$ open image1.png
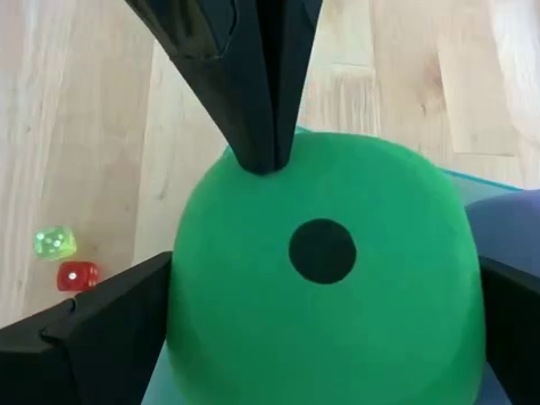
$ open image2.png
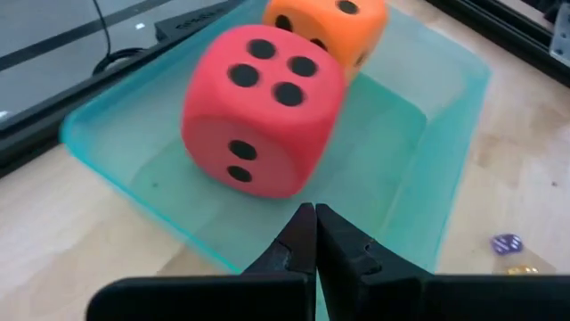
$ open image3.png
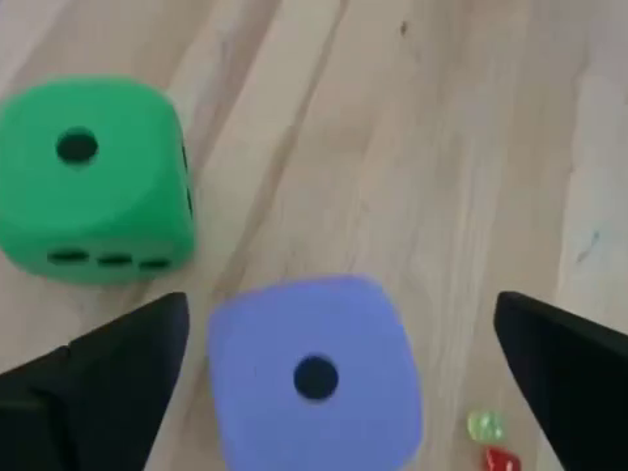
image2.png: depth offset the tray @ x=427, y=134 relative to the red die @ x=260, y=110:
13.8 centimetres.
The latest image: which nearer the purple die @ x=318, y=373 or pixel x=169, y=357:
Pixel x=169, y=357.
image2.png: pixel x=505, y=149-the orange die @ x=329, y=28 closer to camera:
The orange die @ x=329, y=28.
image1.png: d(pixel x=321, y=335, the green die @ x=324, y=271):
1.3 centimetres.
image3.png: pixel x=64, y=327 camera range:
22.3 centimetres.
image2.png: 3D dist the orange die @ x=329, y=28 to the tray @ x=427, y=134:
14.9 centimetres.
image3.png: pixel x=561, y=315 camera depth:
9.0 centimetres.
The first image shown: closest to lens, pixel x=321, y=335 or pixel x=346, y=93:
Pixel x=321, y=335.
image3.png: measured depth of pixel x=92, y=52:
27.9 centimetres.
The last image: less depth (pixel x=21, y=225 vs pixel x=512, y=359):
Pixel x=512, y=359.
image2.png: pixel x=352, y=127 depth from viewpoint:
25.9 centimetres.
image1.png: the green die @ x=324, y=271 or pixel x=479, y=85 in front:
The green die @ x=324, y=271.
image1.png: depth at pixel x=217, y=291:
8.2 centimetres.
